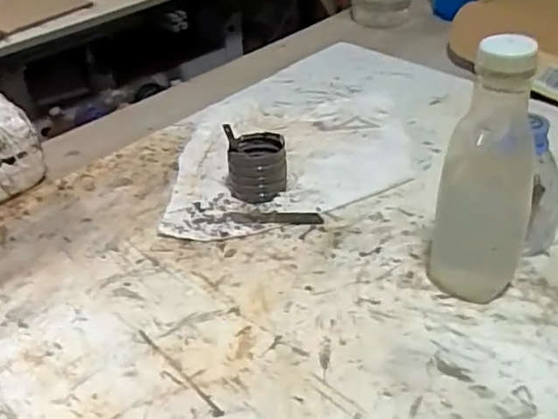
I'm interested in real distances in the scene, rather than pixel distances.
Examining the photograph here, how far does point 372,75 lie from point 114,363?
0.59 metres

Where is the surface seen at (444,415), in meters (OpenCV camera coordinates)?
(0.123, 0.154, 0.453)

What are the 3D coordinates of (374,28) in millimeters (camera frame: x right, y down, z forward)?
(166, -315, 1058)

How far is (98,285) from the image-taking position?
0.59 m

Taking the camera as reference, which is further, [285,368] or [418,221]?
[418,221]

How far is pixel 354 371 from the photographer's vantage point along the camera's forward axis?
49.1 centimetres

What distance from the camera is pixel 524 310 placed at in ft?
1.74

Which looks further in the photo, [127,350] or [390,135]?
[390,135]

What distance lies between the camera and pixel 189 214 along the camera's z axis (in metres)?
0.67

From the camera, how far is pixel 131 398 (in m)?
0.48

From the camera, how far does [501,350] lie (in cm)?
49.8

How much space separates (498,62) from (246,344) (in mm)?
298

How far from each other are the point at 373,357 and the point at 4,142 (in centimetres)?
49.6

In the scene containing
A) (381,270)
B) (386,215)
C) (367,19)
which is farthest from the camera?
(367,19)

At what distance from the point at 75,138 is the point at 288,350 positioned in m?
0.52

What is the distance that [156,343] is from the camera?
0.53m

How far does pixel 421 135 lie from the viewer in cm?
77.1

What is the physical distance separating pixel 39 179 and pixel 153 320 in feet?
1.05

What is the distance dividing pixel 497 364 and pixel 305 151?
359mm

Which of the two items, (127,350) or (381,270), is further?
(381,270)

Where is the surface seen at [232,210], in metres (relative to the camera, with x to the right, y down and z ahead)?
(-0.052, 0.001, 0.672)

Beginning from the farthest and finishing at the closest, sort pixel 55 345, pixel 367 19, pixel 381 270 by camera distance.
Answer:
pixel 367 19 → pixel 381 270 → pixel 55 345

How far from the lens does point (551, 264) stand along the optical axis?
57.4 cm
